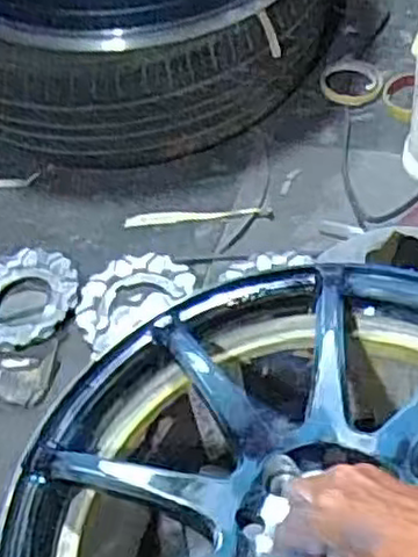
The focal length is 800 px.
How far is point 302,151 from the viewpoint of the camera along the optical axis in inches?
39.87

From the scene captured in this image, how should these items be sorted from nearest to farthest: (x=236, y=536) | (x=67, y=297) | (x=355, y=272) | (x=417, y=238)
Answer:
(x=236, y=536) → (x=355, y=272) → (x=417, y=238) → (x=67, y=297)

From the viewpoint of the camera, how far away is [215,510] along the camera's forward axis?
1.794 feet

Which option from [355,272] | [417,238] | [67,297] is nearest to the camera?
[355,272]

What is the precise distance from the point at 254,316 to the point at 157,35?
0.425m

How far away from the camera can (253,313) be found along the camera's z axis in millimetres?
664

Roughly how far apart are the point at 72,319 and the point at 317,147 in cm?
37.7

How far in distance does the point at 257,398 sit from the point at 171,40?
0.439 metres

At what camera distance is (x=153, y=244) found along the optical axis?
964 millimetres

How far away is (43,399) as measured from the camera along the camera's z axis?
0.859 metres

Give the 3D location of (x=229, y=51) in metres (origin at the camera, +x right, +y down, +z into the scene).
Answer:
(0.025, -0.265, 0.937)

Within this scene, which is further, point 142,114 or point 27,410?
point 142,114

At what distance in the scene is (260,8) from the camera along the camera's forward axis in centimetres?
97.3

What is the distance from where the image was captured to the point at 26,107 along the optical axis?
3.171 ft

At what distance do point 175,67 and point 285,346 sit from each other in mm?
406

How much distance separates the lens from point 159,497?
1.820 ft

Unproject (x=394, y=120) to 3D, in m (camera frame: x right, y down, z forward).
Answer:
(0.243, -0.207, 1.028)

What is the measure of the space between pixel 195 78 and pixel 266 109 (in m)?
0.114

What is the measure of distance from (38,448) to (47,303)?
1.164ft

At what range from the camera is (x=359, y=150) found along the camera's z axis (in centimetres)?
100.7

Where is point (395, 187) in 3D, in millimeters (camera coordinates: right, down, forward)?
(227, -110, 951)

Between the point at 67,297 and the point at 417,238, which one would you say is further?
the point at 67,297

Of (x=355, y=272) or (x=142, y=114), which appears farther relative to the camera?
(x=142, y=114)
